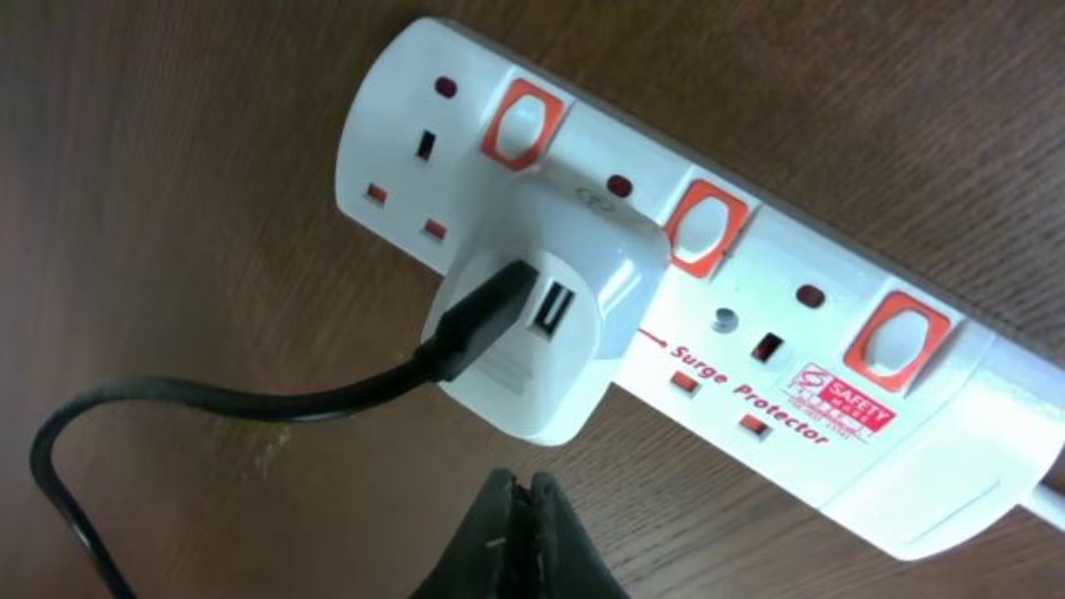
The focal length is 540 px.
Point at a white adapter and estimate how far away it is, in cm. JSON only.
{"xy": [534, 385], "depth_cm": 13.3}
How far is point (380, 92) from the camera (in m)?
0.155
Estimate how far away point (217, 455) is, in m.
0.313
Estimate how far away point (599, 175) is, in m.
0.141
